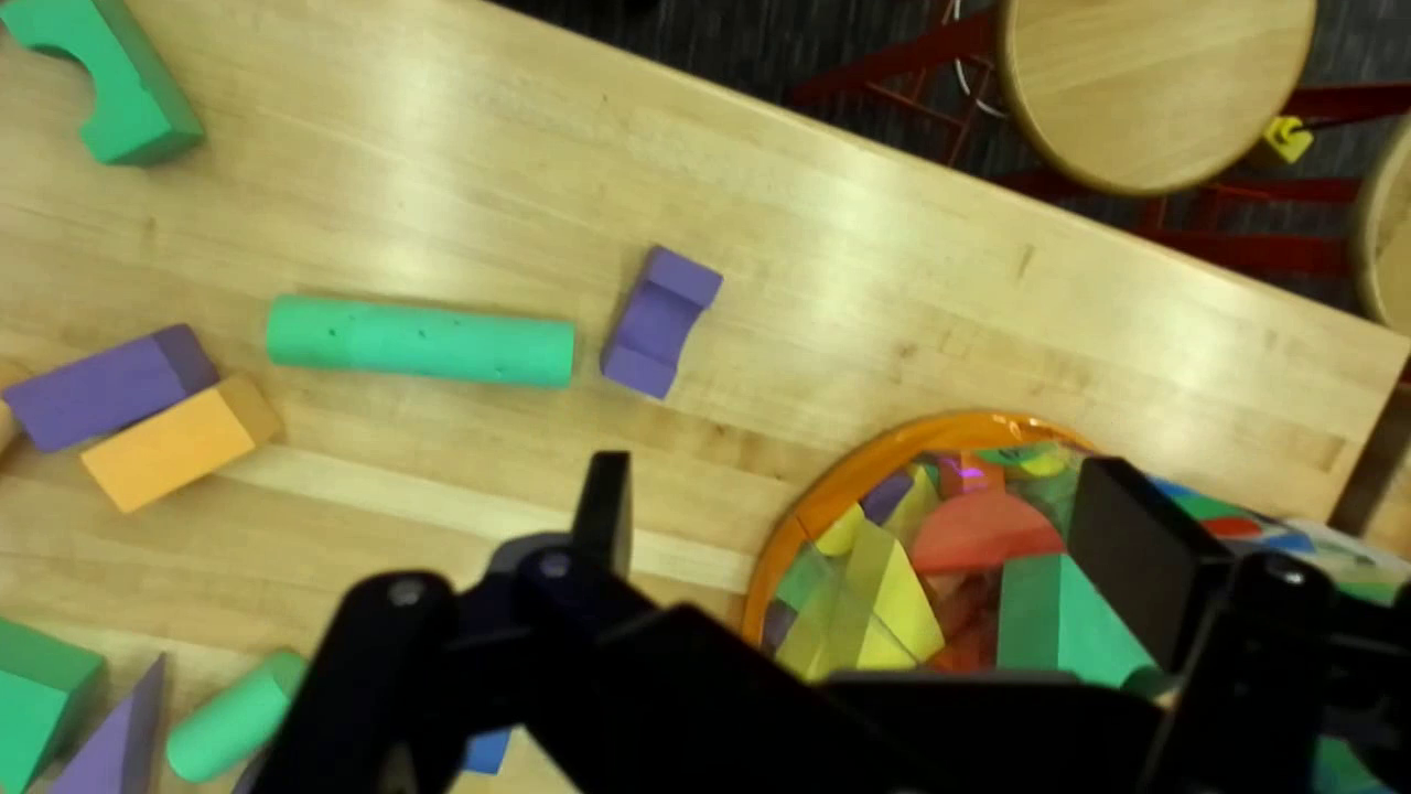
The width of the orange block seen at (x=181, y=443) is 3.9 centimeters.
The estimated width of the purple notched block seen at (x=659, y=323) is 3.8 centimeters.
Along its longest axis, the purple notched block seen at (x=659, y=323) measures 7.5 centimeters.
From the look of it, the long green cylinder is 41.7 centimeters from the camera.
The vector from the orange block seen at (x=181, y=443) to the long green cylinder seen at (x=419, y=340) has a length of 13.2 centimeters.
